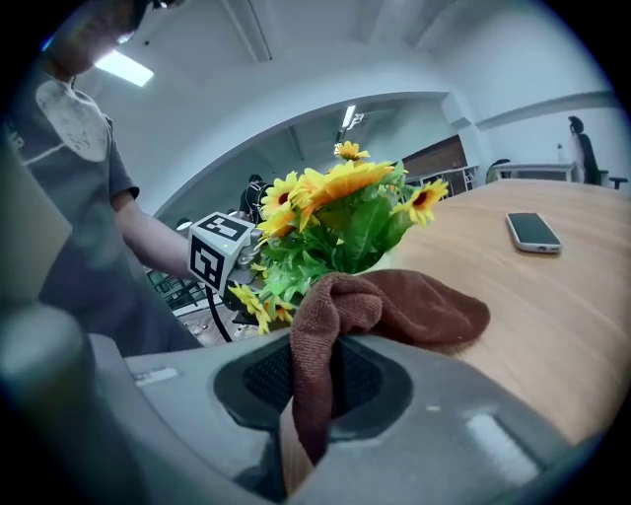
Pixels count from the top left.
[request] Say which is more distant from the camera: point (450, 224) or point (199, 137). Format: JSON
[reply] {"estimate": "point (199, 137)"}
[request] What's the camera depth reading for point (432, 242)? I need it in inches. Format: JSON
[reply] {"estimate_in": 10.1}
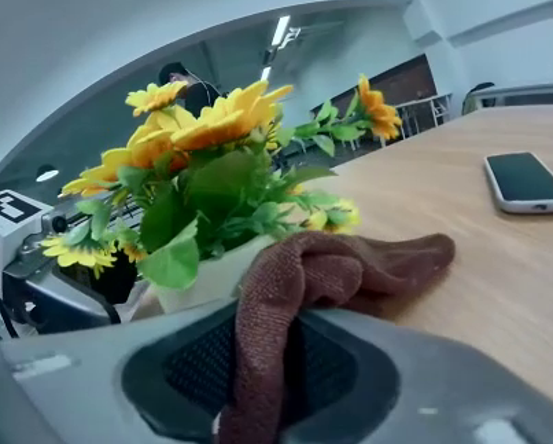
[request] Say which is more distant from the camera: point (142, 46) or point (351, 17). Format: JSON
[reply] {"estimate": "point (351, 17)"}
[request] What's the camera depth reading for point (228, 13)? I need it in inches. Format: JSON
[reply] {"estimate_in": 52.1}
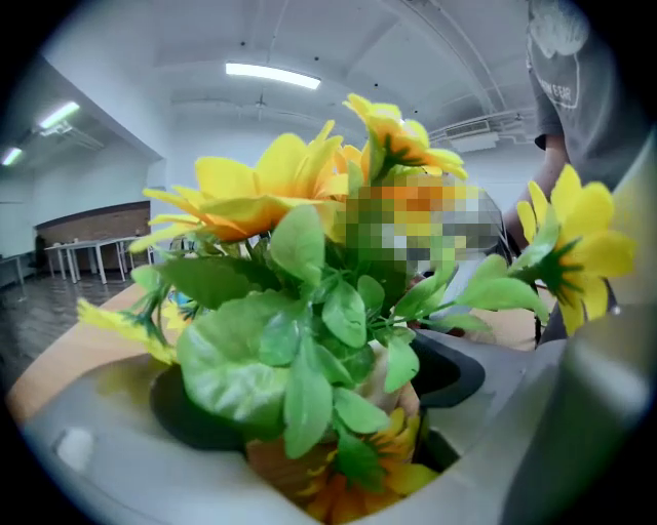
[request] Say which is more distant from the camera: point (203, 138) or point (346, 115). Format: JSON
[reply] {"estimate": "point (346, 115)"}
[request] What's the camera depth reading for point (350, 132)? I need it in inches. Format: JSON
[reply] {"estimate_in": 110.8}
